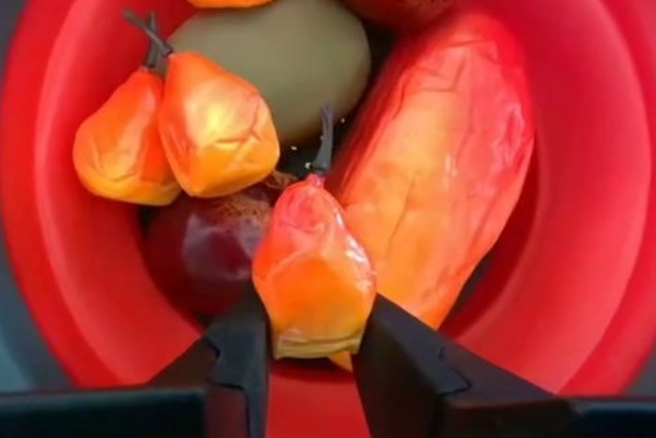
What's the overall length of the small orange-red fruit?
It's 1.4 inches long.

